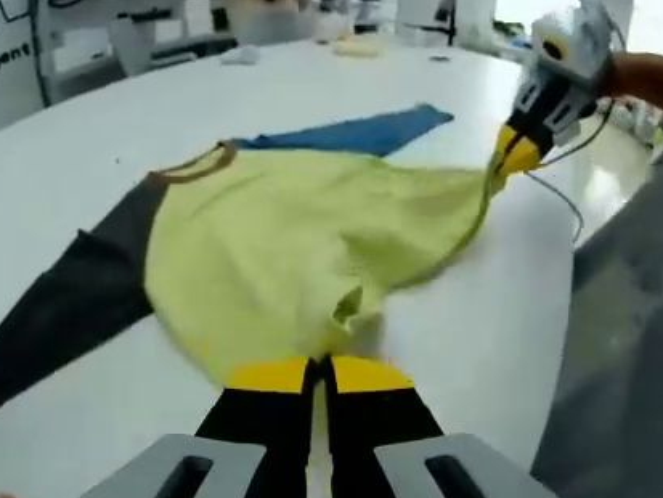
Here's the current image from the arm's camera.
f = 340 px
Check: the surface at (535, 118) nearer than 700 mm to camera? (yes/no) yes
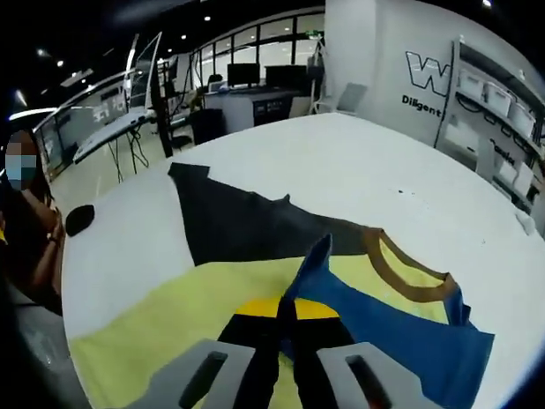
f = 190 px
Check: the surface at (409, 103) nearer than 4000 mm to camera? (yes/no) yes
